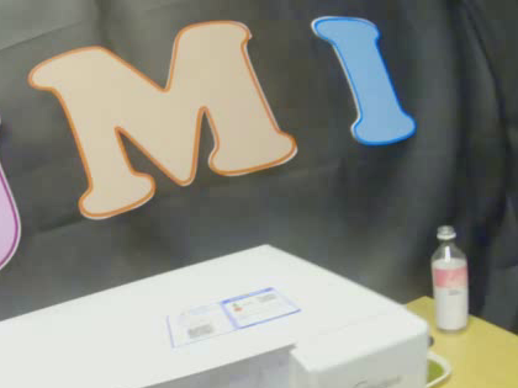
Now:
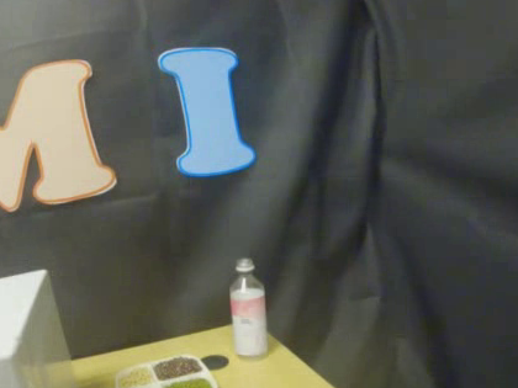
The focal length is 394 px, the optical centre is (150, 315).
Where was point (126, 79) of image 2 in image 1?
[283, 44]
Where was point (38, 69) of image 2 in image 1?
[191, 29]
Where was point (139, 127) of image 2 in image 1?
[306, 94]
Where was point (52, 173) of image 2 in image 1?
[228, 140]
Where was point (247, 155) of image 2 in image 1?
[409, 124]
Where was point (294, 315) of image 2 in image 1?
hidden
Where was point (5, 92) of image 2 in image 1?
[157, 52]
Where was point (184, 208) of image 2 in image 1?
[360, 179]
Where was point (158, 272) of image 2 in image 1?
[351, 250]
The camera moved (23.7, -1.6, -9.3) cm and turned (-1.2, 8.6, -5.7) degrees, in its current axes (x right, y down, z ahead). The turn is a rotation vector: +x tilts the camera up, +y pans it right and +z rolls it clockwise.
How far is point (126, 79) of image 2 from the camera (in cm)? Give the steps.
In image 1: (283, 44)
Lens distortion: too large to triangulate
Estimated depth: about 56.6 cm
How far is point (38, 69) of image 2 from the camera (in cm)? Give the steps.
In image 1: (191, 29)
Lens distortion: too large to triangulate
Estimated depth: about 53.3 cm
